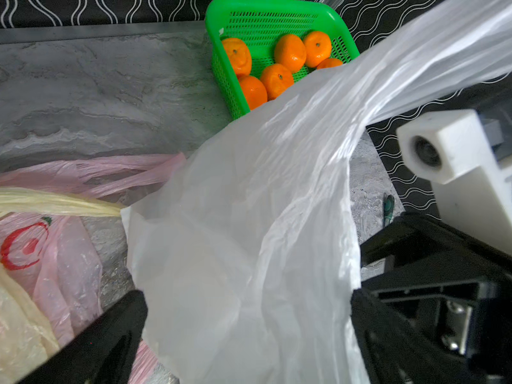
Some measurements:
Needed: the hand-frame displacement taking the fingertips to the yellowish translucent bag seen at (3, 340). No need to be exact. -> left: 236 mm, down: 131 mm and forward: 56 mm
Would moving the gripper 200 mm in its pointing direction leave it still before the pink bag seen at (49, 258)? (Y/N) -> N
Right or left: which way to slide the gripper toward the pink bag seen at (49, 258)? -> left
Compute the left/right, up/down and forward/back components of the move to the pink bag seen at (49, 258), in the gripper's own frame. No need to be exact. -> left: 244 mm, down: 107 mm and forward: 131 mm
